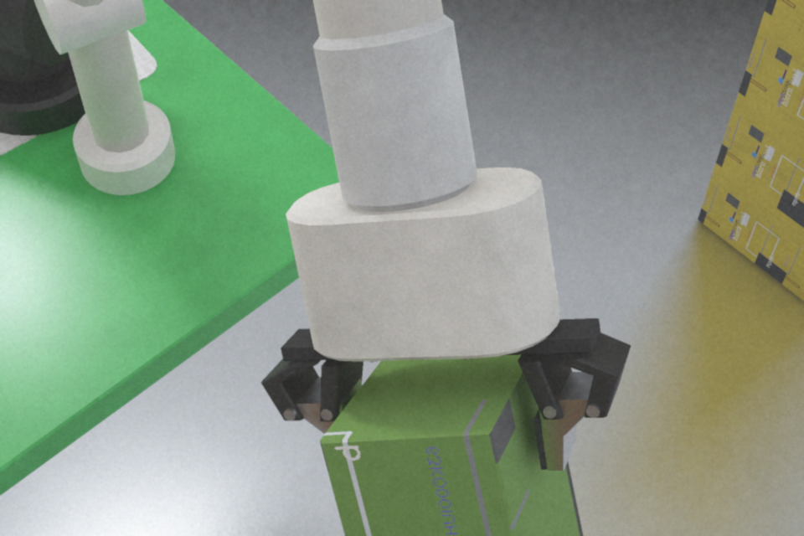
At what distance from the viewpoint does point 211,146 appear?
100.5cm

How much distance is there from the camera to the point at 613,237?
2091 mm

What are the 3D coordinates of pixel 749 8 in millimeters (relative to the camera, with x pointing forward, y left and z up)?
(2384, -629, 469)

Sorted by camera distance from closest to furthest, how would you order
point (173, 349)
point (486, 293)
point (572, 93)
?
point (486, 293) < point (173, 349) < point (572, 93)

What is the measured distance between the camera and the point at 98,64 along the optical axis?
881 mm

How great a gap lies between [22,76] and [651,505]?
1154 millimetres

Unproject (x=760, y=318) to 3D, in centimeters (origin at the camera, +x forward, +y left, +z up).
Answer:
(200.6, -54.5, -7.7)

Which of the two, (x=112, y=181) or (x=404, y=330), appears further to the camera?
(x=112, y=181)

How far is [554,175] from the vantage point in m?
2.161

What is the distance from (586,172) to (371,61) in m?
1.781

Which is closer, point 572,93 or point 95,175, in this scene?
point 95,175

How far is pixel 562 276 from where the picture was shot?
2047mm

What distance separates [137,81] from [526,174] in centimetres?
53.8

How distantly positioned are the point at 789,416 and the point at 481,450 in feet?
5.179

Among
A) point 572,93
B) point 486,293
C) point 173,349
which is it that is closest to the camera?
point 486,293

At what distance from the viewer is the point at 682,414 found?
75.24 inches

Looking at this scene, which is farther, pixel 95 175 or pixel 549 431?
pixel 95 175

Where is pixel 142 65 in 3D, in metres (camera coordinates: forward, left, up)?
(1.050, 0.207, 0.161)

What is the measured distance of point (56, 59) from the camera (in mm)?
961

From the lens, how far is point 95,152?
0.955m

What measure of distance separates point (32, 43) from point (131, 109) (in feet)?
0.272

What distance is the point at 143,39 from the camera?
106.8 centimetres

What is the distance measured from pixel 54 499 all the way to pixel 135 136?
3.329 ft
